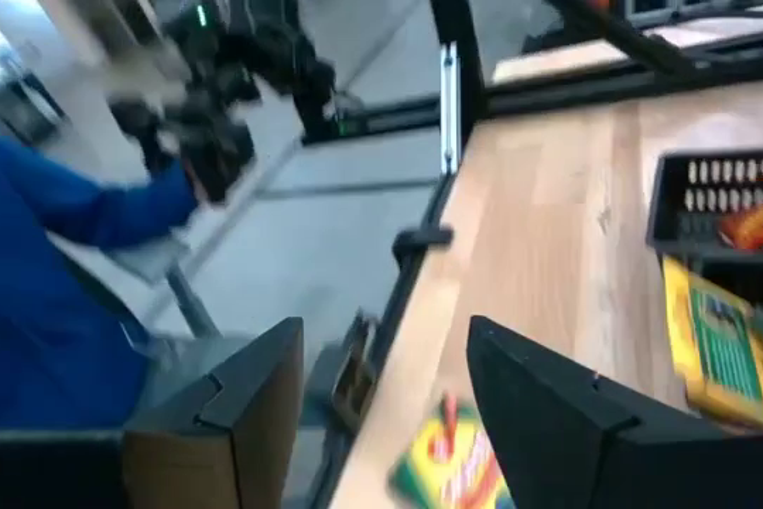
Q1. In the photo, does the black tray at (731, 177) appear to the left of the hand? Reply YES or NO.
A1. NO.

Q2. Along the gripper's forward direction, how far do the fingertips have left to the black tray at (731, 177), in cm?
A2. I'd say 24.2 cm.

